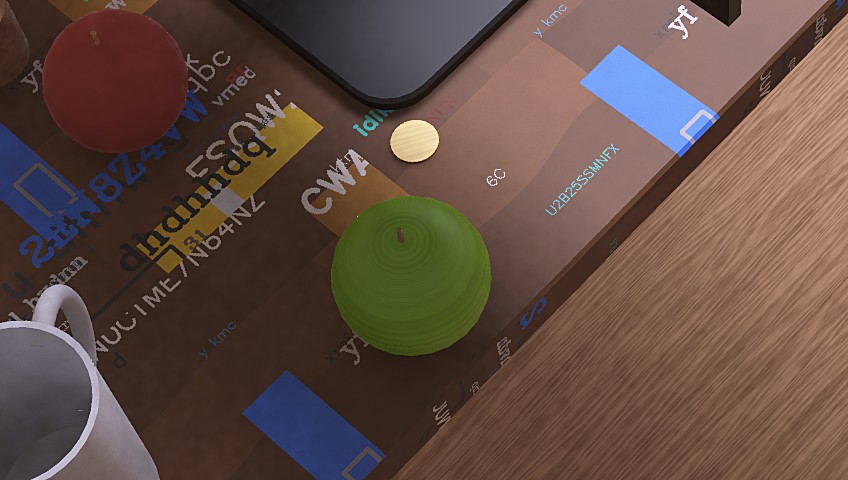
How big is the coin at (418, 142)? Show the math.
Actual size ~ 2.4 cm
Opposite edges: (390, 142), (438, 142)
Size in pixels = 438 - 390 = 48 px
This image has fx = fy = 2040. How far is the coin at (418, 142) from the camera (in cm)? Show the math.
Depth = focal length * actual size / size in pixels = 2040 * 2.4 / 48 = 102.0 cm
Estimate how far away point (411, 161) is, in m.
1.005
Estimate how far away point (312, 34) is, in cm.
103.8
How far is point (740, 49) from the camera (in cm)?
101.6
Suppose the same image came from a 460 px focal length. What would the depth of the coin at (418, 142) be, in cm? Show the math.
Depth = focal length * actual size / size in pixels = 460 * 2.4 / 48 = 23.0 cm
